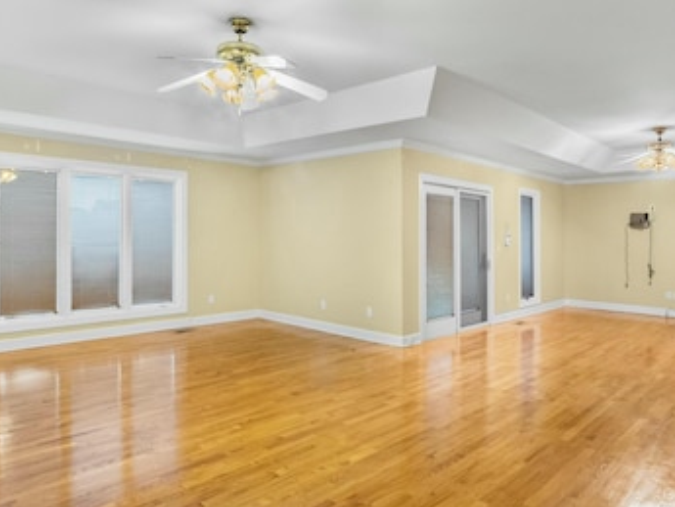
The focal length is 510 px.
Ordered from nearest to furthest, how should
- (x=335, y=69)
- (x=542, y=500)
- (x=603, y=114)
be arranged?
(x=542, y=500), (x=335, y=69), (x=603, y=114)

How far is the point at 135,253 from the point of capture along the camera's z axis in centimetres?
717

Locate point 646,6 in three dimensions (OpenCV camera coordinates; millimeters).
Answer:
(1979, -1591, 3243)

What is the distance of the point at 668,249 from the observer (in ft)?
29.2

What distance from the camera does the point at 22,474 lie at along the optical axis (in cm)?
299

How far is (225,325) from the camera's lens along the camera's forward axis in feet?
25.5

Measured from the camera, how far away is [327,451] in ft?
11.1

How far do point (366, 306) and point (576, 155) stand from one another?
3889 millimetres

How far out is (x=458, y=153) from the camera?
7.19 metres

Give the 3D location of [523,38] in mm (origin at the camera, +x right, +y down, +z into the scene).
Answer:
(1391, -1627, 3789)

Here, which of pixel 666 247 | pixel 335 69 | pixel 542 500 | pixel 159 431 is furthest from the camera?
pixel 666 247

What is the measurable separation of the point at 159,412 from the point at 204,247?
13.1ft

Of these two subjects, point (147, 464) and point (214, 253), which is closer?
point (147, 464)

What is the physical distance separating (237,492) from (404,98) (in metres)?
3.70

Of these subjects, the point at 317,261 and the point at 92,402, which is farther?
the point at 317,261

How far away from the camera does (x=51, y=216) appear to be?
251 inches

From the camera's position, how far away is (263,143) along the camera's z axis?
22.4 ft

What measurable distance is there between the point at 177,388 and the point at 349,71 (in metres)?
3.30

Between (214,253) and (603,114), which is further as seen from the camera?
(214,253)

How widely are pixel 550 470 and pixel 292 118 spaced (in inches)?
183

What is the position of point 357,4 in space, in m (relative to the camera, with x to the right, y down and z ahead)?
(0.12, -1.64, 3.27)

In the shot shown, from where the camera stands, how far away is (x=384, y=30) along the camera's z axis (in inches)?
145

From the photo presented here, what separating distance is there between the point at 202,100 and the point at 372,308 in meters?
3.34
